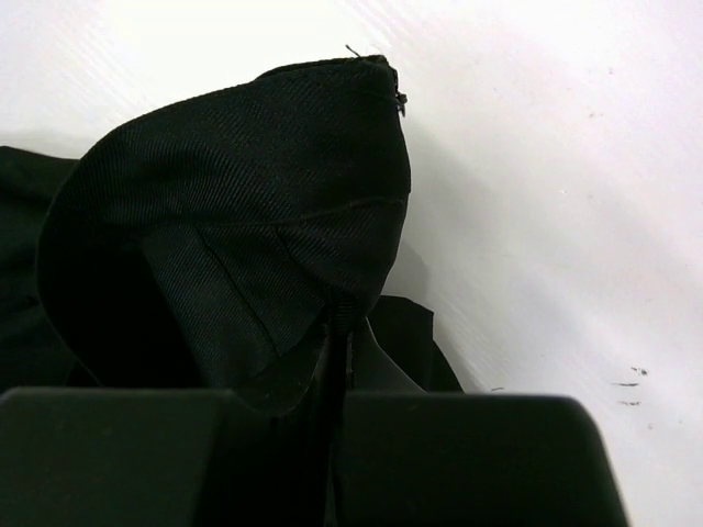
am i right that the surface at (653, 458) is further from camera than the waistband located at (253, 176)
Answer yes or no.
yes
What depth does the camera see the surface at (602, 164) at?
~0.230 m
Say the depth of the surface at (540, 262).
~0.245 m
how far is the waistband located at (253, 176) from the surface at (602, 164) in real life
~0.198 m
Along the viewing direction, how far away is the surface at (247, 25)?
~0.218 m
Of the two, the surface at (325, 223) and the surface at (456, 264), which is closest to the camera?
the surface at (325, 223)
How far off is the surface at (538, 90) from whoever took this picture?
~0.221 m
